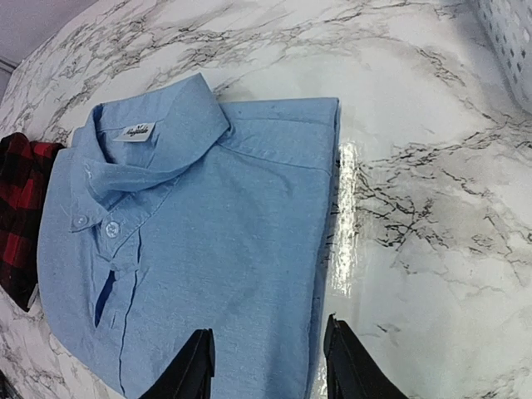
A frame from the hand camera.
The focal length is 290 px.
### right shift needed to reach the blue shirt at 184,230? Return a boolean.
false

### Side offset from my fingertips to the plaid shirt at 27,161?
About 30.3 centimeters to the left.

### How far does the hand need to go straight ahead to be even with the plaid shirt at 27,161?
The plaid shirt at 27,161: 21.9 centimeters.

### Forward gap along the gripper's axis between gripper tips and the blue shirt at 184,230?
Estimated 8.2 centimeters.

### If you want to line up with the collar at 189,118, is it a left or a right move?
I'm going with left.

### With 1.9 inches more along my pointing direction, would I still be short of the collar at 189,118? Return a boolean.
true

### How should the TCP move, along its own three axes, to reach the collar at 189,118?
Move the gripper 4.5 centimeters to the left, 5.7 centimeters up and 11.6 centimeters forward.

